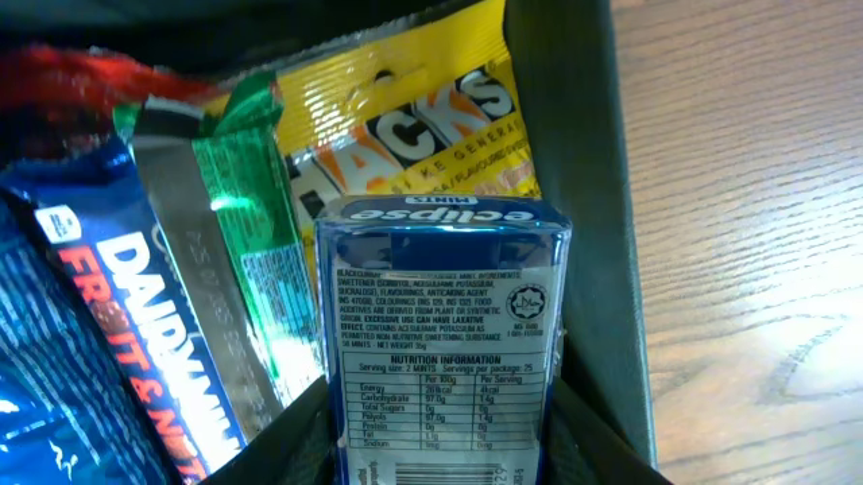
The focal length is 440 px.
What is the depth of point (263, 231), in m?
0.099
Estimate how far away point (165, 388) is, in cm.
11.6
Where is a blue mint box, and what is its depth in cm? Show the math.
Pixel: (438, 338)
Edge pixels: (324, 340), (560, 340)
Apparent size = 560 - 324 = 236 px
True size ≈ 3.8 cm
Distance = focal length · true size / apparent size = 440 · 3.8 / 236 = 7.1 cm
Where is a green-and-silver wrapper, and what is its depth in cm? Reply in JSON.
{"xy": [244, 256], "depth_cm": 9.9}
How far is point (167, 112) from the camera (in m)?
0.099
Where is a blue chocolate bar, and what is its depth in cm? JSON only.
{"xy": [123, 310], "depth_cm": 10.8}
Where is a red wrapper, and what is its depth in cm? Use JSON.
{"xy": [81, 73], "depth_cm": 12.0}
